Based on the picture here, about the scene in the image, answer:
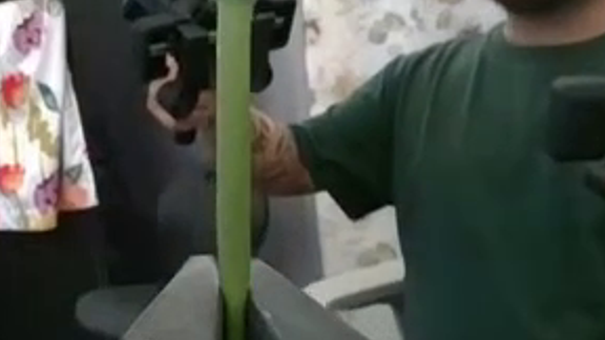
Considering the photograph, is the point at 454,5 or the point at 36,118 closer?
the point at 454,5

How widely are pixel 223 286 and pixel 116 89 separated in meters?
2.289

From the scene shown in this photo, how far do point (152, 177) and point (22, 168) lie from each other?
0.611 metres

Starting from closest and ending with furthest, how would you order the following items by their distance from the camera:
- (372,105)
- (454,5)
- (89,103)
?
(372,105) → (454,5) → (89,103)

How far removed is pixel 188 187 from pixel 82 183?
54.9 cm

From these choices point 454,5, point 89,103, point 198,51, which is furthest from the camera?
point 89,103

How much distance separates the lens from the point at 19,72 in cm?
239.2

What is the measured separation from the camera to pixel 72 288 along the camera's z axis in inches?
100.24

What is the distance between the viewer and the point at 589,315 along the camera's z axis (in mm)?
677

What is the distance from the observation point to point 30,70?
237.6 cm

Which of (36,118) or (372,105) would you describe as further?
(36,118)

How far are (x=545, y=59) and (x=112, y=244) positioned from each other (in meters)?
1.950

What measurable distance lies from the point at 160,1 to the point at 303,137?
10.69 inches

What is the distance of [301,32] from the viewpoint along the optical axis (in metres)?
1.976

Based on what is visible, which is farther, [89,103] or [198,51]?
[89,103]

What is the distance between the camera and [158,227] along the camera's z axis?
2.199 meters

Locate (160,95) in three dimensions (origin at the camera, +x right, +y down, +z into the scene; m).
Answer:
(-0.146, -0.076, 0.686)

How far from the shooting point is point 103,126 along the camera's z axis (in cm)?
233.0

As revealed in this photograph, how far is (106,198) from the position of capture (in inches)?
93.20

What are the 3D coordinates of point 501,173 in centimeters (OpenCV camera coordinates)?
(18.5, 0.3, 70.8)

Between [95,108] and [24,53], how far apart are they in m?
0.357

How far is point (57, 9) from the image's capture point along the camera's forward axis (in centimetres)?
232.9

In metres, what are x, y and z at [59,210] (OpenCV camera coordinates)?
(-0.915, 0.156, 2.453)
